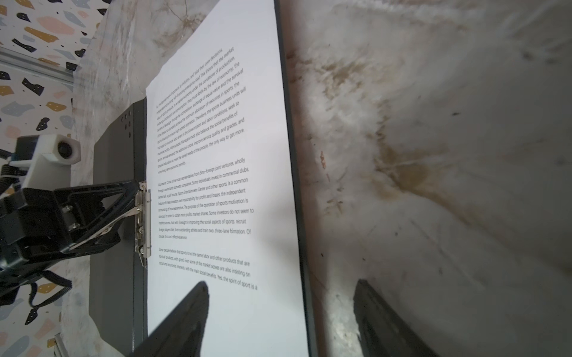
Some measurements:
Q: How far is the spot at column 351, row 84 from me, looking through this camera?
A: 10.4 cm
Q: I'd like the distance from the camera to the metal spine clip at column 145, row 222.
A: 23.3 cm
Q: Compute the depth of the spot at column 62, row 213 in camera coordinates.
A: 21.1 cm
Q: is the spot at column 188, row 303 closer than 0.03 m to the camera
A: no
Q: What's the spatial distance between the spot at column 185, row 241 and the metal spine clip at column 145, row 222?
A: 9.0 cm
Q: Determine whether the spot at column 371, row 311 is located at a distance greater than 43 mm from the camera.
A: yes
